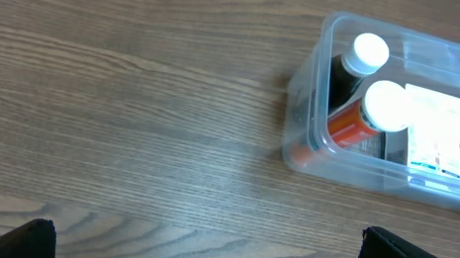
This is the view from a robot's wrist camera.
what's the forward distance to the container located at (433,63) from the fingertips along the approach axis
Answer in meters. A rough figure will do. about 0.23 meters
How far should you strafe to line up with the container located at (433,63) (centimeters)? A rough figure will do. 22 centimeters to the right
